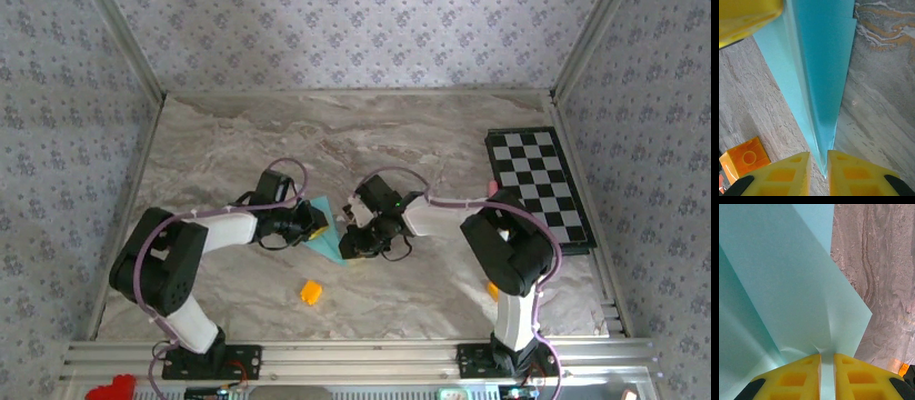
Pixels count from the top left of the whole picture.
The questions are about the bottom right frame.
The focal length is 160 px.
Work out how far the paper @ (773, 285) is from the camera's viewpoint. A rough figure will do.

about 74 millimeters

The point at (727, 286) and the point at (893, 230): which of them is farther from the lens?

the point at (893, 230)

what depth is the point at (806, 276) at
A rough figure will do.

about 81 millimeters

